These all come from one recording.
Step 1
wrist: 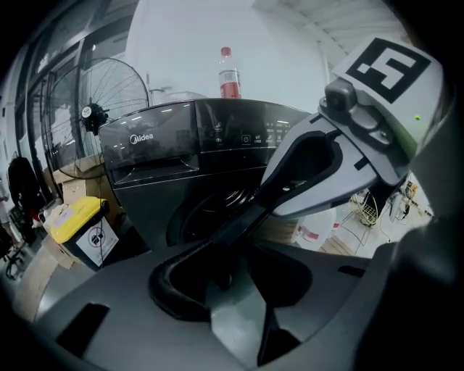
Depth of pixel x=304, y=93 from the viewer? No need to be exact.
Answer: I'd estimate 0.73 meters.
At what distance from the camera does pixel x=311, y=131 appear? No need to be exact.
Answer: About 0.09 meters.
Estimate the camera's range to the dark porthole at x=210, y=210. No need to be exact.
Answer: Close to 0.27 meters.
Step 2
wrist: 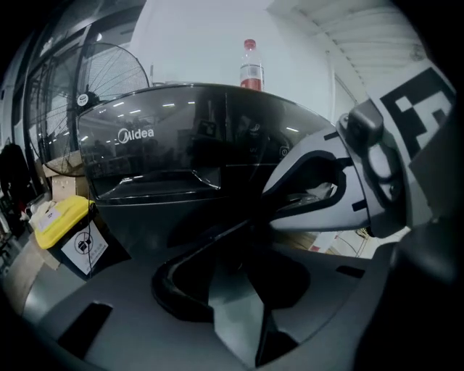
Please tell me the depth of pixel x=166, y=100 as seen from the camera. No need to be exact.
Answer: 0.08 meters, roughly.
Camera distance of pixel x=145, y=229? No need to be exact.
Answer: Somewhere near 0.14 meters.
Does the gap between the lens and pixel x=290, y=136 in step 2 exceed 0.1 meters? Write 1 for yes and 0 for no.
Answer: 1
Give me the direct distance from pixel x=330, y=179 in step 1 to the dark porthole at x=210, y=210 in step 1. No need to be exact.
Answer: That's roughly 0.25 meters.
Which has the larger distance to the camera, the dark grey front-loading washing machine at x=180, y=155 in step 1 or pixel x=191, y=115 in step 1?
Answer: The dark grey front-loading washing machine at x=180, y=155 in step 1.
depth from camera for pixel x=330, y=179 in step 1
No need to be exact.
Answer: The camera is 0.07 meters from pixel x=330, y=179 in step 1.
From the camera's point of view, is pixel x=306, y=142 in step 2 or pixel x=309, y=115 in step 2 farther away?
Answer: Pixel x=309, y=115 in step 2 is further away.
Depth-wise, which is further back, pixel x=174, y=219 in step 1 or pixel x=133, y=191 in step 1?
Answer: Pixel x=174, y=219 in step 1, by depth.
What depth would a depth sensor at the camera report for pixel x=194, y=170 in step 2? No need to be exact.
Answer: The camera is 0.13 meters from pixel x=194, y=170 in step 2.
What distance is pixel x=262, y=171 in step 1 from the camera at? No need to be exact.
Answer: It's roughly 0.24 meters from the lens.
